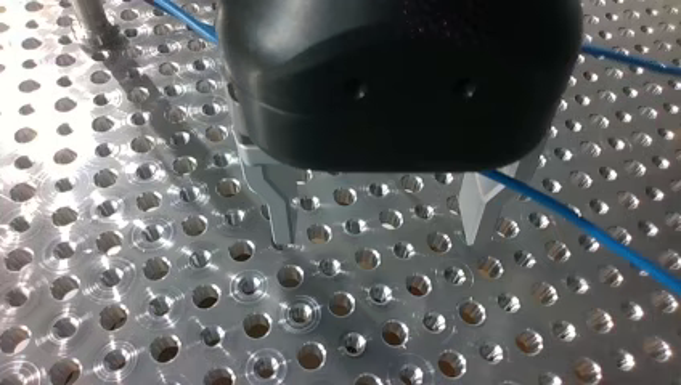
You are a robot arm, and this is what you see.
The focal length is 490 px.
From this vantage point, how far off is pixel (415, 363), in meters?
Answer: Around 0.155 m.
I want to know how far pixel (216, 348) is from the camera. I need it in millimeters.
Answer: I'd say 152 mm.
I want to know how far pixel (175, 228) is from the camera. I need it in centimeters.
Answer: The camera is 17.5 cm from pixel (175, 228).
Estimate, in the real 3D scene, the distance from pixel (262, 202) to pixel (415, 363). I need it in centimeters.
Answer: ~8.0 cm
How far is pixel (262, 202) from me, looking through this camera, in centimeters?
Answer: Maybe 18.4 cm.
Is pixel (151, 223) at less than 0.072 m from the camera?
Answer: no
